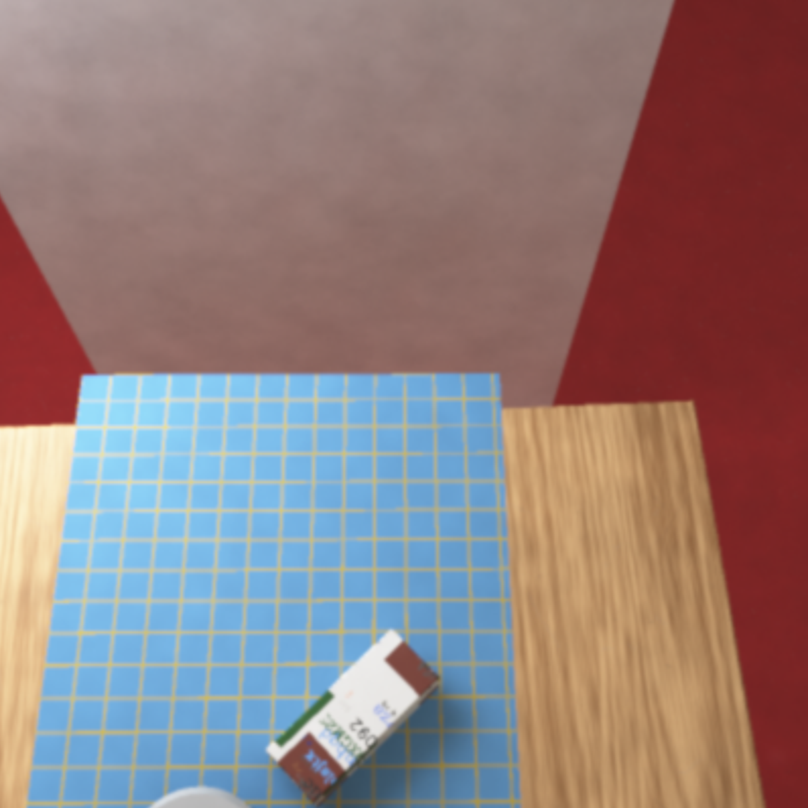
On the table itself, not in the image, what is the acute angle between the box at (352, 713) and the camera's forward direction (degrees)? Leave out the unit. 45
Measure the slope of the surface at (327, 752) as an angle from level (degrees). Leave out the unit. 0
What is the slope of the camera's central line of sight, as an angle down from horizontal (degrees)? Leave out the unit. 63
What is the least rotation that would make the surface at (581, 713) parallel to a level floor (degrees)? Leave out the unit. 0
